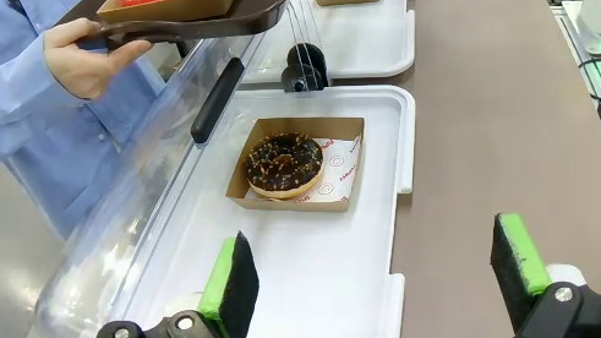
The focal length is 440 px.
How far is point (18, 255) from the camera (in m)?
1.609
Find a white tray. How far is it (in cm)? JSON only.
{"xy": [326, 325], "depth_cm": 37.2}
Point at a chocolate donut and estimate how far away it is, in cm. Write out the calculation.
Position in the image: (285, 163)
Edges: (245, 166), (322, 166)
Size in the image = 322 - 245 = 77 px
Physical size ≈ 9.2 cm
Distance = focal length * physical size / size in the image = 440 * 9.2 / 77 = 52.6 cm
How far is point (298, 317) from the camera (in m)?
0.382
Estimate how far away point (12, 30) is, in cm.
48.4
